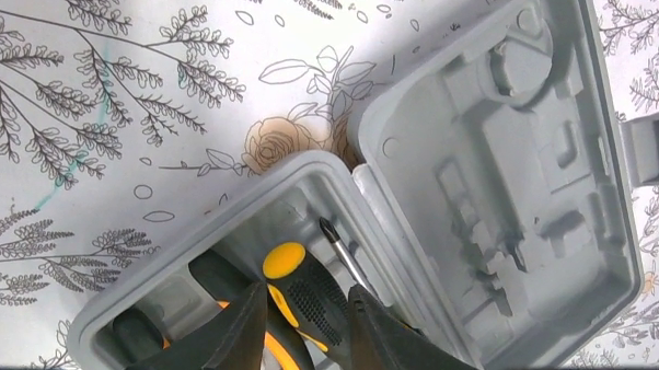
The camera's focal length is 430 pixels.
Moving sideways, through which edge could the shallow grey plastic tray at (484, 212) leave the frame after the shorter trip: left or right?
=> right
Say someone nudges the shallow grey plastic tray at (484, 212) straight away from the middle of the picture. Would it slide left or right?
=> right
